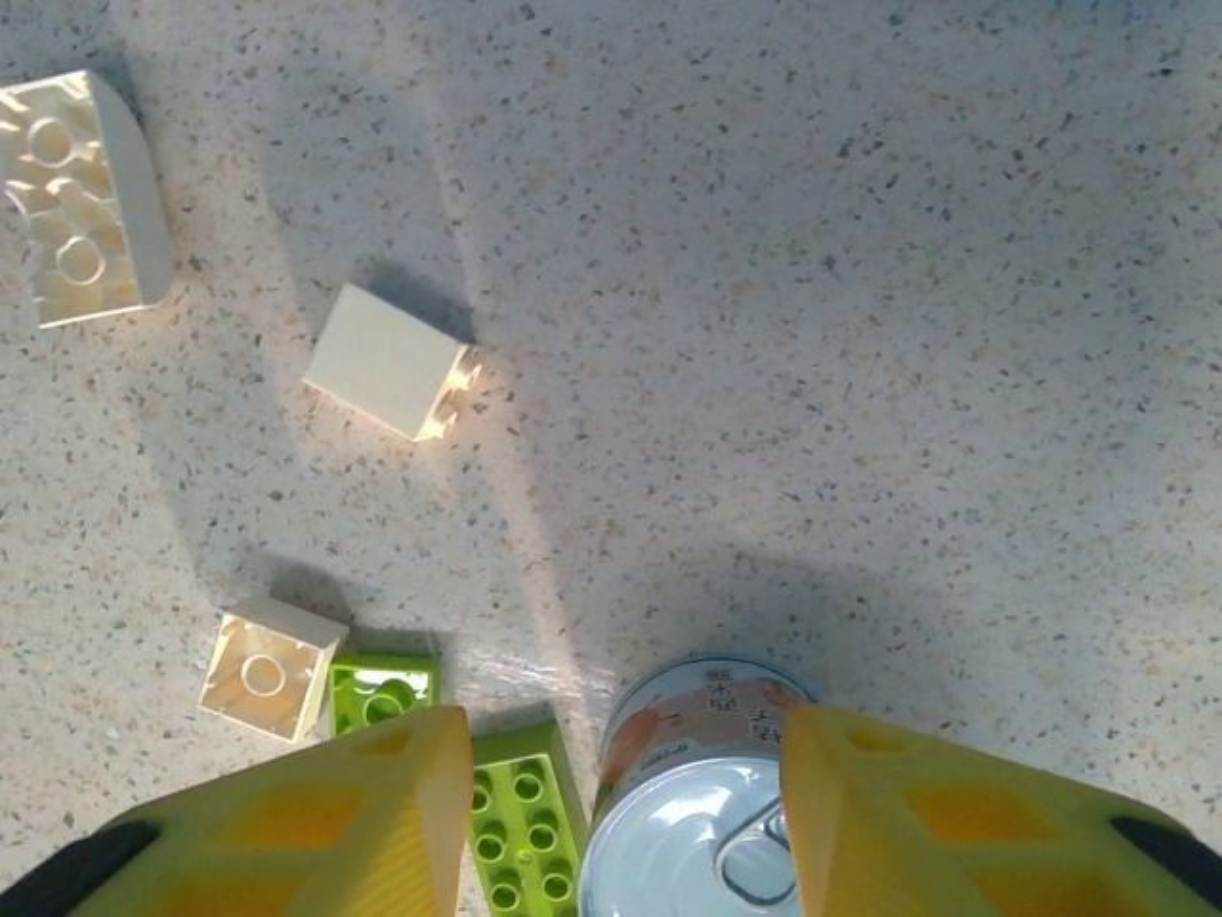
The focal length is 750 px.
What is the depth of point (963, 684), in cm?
22.7
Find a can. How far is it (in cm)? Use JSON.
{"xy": [690, 839], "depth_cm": 17.4}
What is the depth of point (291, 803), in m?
0.071
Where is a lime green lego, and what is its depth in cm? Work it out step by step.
Position in the image: (371, 688)
Endpoints: (331, 696), (438, 696)
Size in pixels = 438 − 331 = 107 px
Physical size ≈ 3.4 cm
Distance from the camera = focal length × physical size ÷ size in pixels = 750 × 3.4 ÷ 107 = 23.8 cm
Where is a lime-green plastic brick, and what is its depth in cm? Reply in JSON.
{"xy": [527, 816], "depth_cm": 22.1}
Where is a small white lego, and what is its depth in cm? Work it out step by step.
Position in the image: (388, 363)
Endpoints: (324, 330), (453, 399)
Size in pixels = √((453 − 324)² + (399 − 330)²) = 146 px
Physical size ≈ 4.1 cm
Distance from the camera = focal length × physical size ÷ size in pixels = 750 × 4.1 ÷ 146 = 21.1 cm
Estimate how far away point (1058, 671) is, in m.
0.224
